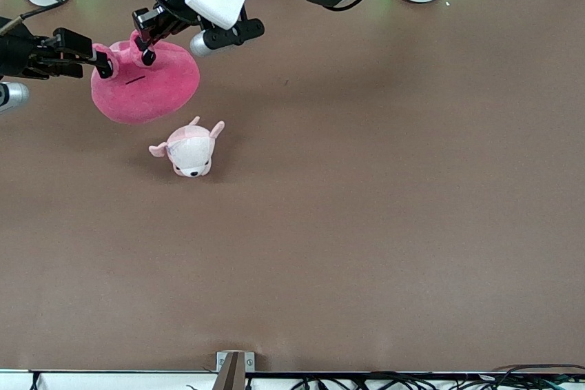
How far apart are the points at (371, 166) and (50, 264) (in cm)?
79.5
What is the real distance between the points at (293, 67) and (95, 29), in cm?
55.7
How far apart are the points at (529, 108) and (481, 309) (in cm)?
52.8
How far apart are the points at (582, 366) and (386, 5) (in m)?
0.961
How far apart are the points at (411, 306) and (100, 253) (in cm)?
70.9
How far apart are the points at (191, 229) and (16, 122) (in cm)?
54.2
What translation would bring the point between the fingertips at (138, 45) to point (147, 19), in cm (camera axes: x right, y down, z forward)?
3.4, -1.2, -10.3
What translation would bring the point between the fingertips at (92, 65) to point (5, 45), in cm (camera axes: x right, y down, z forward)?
-6.1, 0.2, -14.9
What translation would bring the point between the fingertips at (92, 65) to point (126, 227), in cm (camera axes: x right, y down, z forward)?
-3.5, 31.9, 37.6
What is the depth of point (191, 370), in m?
0.965
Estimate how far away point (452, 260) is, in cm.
103.4
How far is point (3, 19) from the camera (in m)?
0.558
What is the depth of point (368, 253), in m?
1.038
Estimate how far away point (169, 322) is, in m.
0.996
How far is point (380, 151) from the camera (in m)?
1.123
